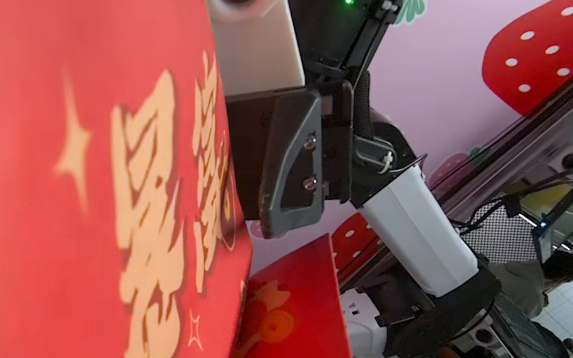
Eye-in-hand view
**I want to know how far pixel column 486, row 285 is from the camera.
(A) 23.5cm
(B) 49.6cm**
(B) 49.6cm

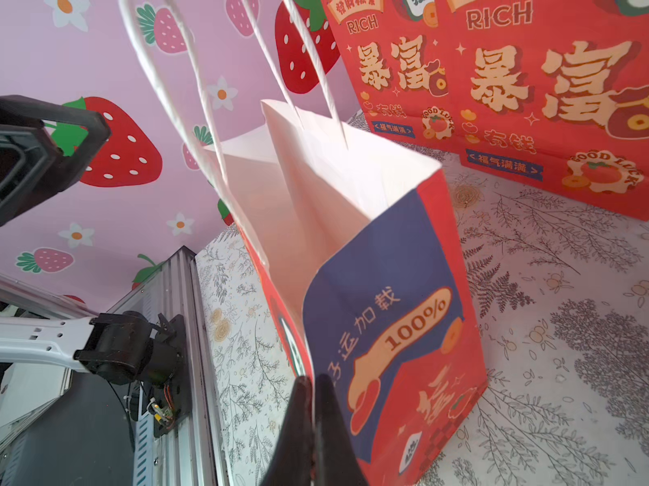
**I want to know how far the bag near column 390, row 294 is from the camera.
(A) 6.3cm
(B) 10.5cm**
(B) 10.5cm

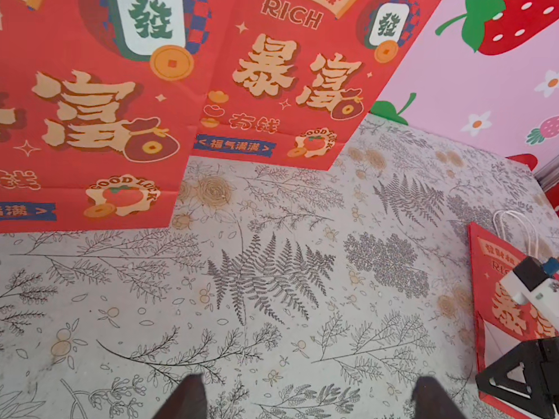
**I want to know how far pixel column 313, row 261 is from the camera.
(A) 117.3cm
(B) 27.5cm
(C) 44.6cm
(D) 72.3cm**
(C) 44.6cm

